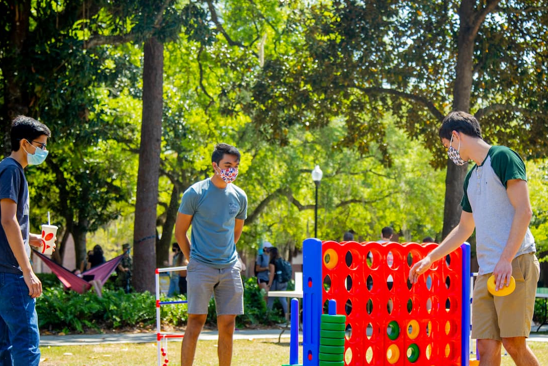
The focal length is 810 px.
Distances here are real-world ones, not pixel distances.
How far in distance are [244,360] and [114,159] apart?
1970 centimetres

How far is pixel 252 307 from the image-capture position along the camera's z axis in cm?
1680

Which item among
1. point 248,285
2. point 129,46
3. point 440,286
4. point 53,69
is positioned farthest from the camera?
point 129,46

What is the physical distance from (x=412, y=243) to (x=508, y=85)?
47.5ft

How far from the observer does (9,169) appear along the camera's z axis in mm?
5255

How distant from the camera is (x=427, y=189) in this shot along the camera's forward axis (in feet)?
127

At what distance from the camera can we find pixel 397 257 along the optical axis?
595 centimetres

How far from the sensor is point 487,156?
5178mm

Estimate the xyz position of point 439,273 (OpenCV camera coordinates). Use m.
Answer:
(1.30, 0.71, 6.25)

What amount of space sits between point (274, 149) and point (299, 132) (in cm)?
417

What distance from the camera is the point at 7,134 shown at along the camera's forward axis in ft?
48.7

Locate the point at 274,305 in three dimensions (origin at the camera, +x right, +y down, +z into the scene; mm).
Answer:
(17, 2716, 17820)

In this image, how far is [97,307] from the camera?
1465 cm

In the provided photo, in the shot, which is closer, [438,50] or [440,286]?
[440,286]

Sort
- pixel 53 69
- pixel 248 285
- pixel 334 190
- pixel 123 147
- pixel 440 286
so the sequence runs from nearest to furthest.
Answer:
pixel 440 286 < pixel 53 69 < pixel 248 285 < pixel 123 147 < pixel 334 190

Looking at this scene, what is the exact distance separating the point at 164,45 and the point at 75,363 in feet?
44.3

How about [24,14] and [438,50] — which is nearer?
[24,14]

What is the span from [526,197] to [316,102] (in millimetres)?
15470

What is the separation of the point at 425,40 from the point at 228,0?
735 centimetres

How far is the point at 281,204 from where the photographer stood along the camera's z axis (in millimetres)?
36636

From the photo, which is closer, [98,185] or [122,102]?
[122,102]

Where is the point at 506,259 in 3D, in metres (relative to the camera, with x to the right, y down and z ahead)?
(1.42, 0.47, 4.84)

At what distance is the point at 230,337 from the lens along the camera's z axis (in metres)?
6.86
